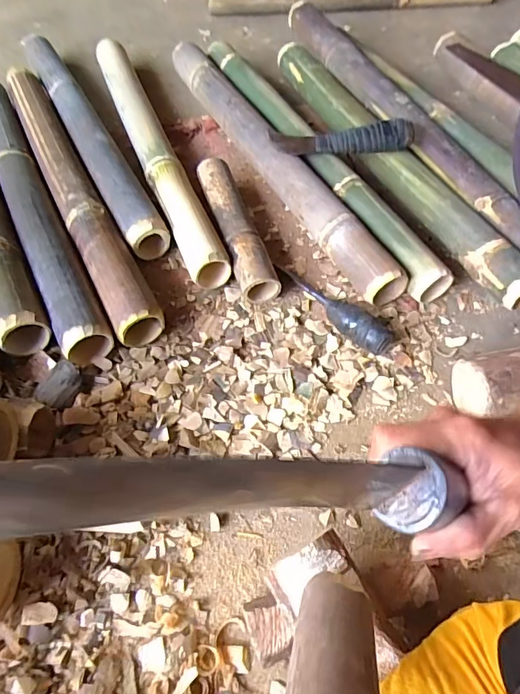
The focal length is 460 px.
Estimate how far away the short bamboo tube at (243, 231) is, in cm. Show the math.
Opposite edges: (206, 158), (267, 301)
Real size: about 21.9 cm
Apparent size = sqrt((267 - 206)^2 + (301 - 158)^2) = 155 px
Depth = focal length * real size / apparent size = 460 * 21.9 / 155 = 65.0 cm
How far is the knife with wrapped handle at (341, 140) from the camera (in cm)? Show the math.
Opposite edges: (275, 146), (414, 133)
Real size: about 20.6 cm
Apparent size = sqrt((414 - 275)^2 + (146 - 133)^2) = 140 px
Depth = focal length * real size / apparent size = 460 * 20.6 / 140 = 67.7 cm
